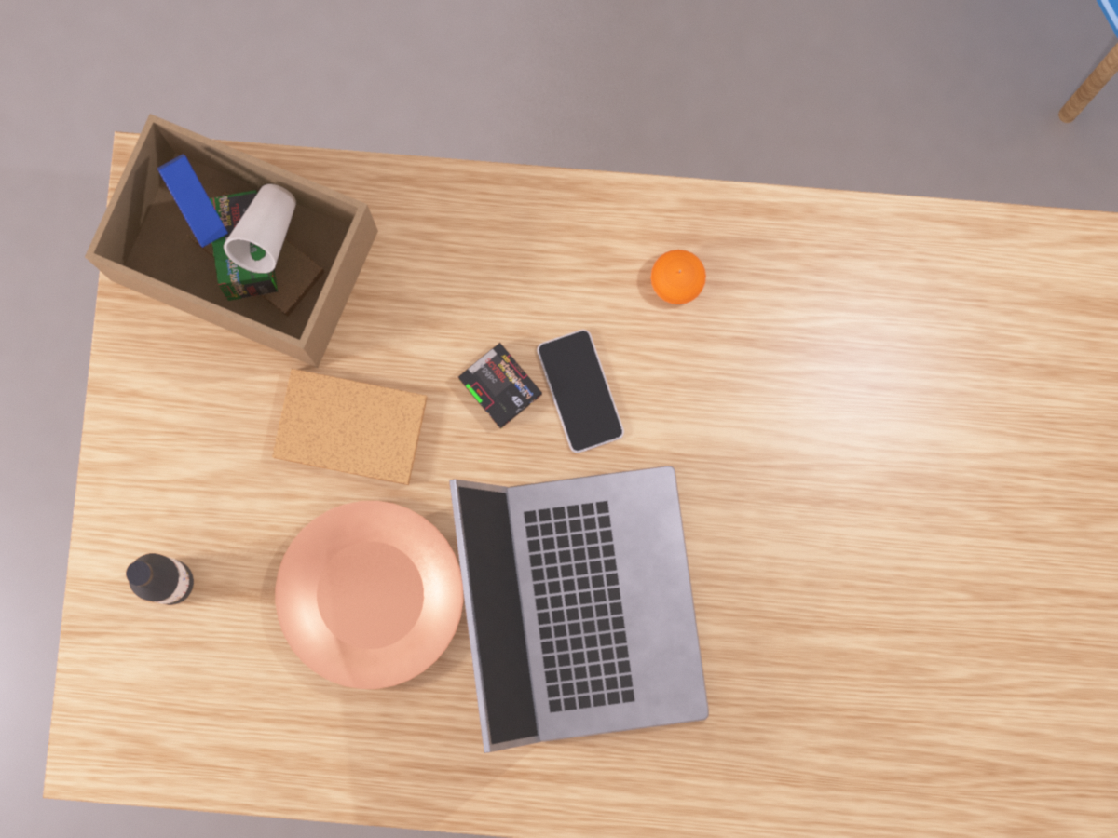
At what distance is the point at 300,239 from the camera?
119.59 inches

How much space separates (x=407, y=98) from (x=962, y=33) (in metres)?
0.91

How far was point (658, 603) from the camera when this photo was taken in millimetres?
2971

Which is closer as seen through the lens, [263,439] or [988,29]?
[263,439]

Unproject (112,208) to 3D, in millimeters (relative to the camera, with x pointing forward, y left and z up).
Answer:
(2873, 562, 265)

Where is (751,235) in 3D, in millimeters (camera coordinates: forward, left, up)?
(3040, -256, 245)

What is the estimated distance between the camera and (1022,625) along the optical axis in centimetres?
297.8

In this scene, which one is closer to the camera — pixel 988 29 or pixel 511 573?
pixel 511 573

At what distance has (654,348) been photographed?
9.915 ft

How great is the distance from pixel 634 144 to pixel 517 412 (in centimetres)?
86.3

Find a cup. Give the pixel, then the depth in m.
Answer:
(262,229), 2.873 m

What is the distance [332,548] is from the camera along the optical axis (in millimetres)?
2985

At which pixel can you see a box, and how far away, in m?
(349, 426), 2.991 m

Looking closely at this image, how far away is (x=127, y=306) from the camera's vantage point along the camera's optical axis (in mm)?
3031

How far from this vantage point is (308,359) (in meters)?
2.96

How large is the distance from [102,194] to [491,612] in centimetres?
123.9

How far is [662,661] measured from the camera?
2.96m

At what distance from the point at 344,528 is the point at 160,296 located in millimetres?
383
